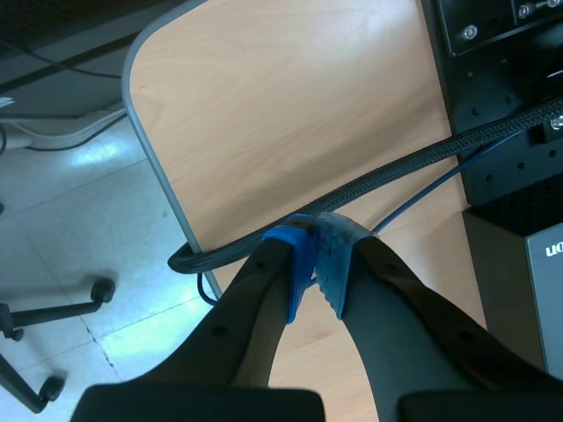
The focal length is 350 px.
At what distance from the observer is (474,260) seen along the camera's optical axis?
1.046 ft

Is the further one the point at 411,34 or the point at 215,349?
the point at 411,34

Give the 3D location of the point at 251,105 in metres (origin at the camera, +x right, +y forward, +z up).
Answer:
(-0.026, 0.270, 0.088)

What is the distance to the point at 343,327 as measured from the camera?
0.327 m

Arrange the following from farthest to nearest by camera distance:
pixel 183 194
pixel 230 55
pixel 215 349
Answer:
1. pixel 183 194
2. pixel 230 55
3. pixel 215 349

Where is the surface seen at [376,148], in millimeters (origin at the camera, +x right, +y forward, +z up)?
(76, 288, 58)

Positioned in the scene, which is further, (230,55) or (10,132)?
(10,132)

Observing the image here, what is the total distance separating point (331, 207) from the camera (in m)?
0.267

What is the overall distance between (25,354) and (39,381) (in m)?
0.099

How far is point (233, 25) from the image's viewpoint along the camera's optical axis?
25.4 centimetres

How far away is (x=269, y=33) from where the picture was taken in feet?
0.847

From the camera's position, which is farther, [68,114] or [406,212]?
[68,114]

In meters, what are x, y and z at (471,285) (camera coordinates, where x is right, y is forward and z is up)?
(0.180, 0.331, -0.065)

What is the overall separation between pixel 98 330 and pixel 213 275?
0.927 meters

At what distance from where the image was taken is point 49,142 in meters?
0.888

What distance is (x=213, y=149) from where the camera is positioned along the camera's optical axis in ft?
0.902

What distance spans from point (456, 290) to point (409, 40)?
0.228 meters

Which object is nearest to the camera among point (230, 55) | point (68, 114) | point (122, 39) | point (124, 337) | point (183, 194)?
point (230, 55)

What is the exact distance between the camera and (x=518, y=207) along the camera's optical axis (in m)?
0.276

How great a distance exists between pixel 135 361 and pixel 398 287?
1185mm

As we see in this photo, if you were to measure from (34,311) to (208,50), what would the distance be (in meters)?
0.921

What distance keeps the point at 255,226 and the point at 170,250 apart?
763 millimetres

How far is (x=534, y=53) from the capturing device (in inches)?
10.72
